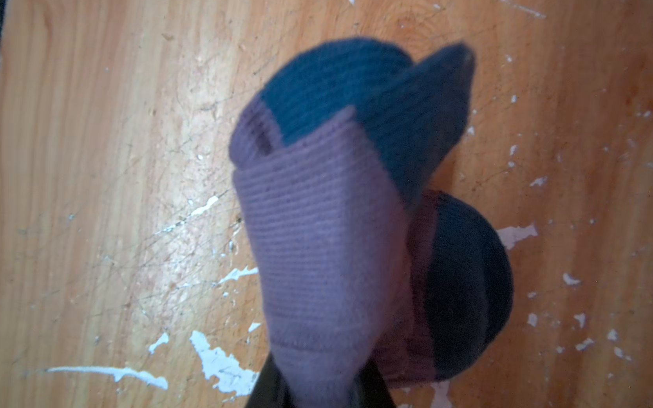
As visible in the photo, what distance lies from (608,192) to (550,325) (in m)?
0.06

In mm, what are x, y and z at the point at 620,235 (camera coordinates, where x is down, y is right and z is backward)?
(13, 134, -126)

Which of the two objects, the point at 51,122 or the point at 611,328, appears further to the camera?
the point at 611,328

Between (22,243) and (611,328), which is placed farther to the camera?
(611,328)

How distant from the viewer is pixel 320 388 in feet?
0.21

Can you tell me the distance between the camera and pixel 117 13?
10.2 cm

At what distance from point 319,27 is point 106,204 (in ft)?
0.37

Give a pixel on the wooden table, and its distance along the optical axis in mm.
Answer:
[93, 164], 106 mm

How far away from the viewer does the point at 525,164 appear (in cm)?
12.0

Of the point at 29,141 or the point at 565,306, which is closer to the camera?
the point at 29,141

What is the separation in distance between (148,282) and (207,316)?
0.092 feet

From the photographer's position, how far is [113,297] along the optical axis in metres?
0.11

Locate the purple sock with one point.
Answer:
(318, 225)

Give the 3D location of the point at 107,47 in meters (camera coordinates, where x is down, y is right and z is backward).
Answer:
(-0.061, -0.091, -0.103)

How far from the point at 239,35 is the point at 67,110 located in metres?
0.08

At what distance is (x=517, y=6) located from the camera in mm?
113

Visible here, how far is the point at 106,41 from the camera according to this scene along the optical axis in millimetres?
103

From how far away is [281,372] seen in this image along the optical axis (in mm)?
65

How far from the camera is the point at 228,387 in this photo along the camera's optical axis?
0.12 m
